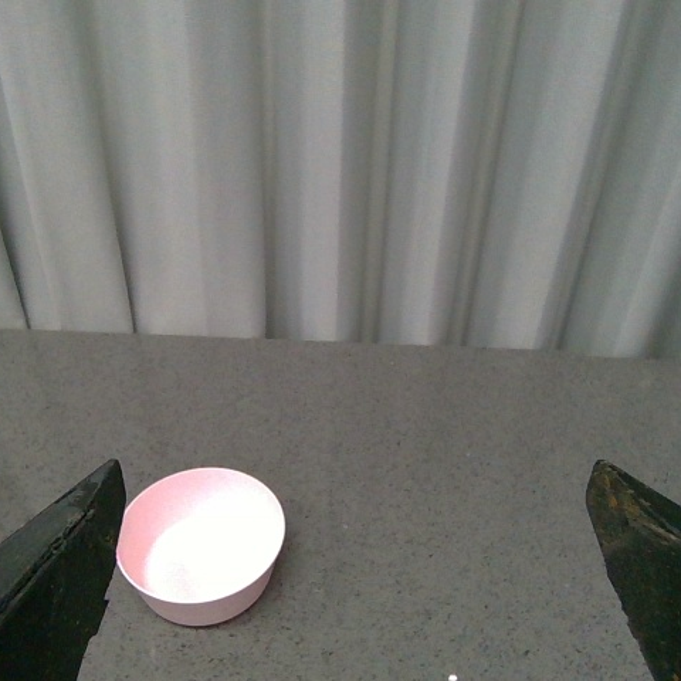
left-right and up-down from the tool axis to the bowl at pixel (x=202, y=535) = 9cm left and 29cm down
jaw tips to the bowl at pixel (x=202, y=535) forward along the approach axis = 24cm
